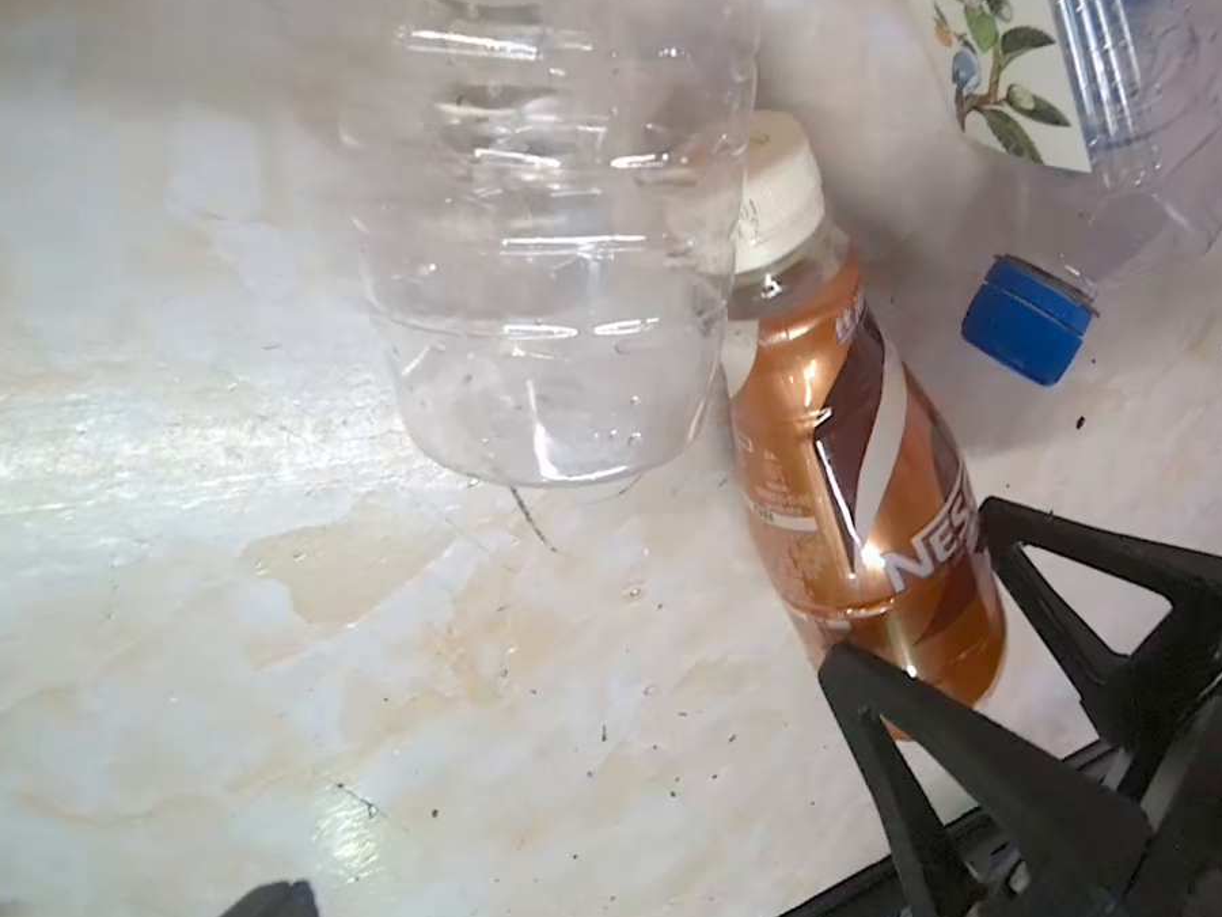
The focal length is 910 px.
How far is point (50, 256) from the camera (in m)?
0.136
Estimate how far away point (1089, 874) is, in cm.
17.4
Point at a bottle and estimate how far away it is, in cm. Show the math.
Position in the image: (850, 468)
Opposite edges: (735, 464), (918, 384)
Size in pixels = sqrt((918 - 735)^2 + (464 - 384)^2) = 200 px
True size: about 4.6 cm
Depth = focal length * true size / size in pixels = 910 * 4.6 / 200 = 20.9 cm
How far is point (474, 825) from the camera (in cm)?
25.3
